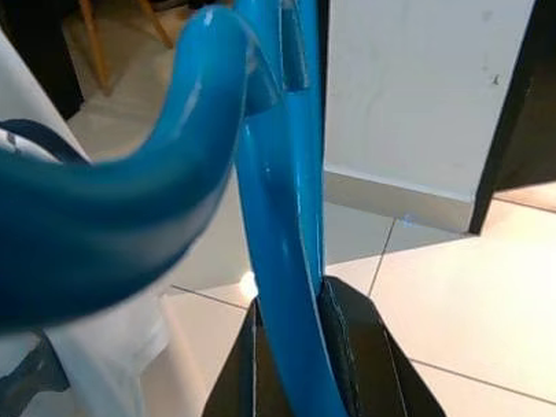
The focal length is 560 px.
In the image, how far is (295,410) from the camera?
6.8 cm

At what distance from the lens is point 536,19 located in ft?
2.860

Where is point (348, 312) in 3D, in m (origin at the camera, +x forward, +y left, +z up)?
(0.086, -0.011, -0.016)

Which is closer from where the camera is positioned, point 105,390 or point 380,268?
point 105,390

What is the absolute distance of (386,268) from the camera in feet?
3.569

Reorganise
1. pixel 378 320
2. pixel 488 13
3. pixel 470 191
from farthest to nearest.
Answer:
pixel 470 191 > pixel 488 13 > pixel 378 320

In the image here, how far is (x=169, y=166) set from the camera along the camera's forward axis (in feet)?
0.180

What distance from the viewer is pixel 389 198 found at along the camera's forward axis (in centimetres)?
115.2

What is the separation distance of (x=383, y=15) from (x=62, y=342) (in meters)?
0.809

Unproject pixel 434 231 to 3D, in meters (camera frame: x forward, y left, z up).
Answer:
(1.152, -0.320, -0.047)

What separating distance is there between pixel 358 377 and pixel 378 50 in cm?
95.9

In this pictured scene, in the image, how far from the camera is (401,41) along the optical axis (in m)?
0.952

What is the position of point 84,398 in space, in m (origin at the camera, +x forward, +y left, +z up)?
(0.302, 0.107, -0.105)

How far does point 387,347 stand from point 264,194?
0.033 m

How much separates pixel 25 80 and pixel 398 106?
701mm

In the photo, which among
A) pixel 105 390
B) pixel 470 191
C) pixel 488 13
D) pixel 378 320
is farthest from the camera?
pixel 470 191

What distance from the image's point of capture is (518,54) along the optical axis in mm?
907

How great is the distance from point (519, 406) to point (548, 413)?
4.4cm

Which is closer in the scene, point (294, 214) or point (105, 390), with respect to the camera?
point (294, 214)

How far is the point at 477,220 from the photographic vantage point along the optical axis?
3.660 ft

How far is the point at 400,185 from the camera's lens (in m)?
1.124

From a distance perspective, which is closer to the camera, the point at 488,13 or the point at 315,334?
the point at 315,334

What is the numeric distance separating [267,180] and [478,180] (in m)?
1.068
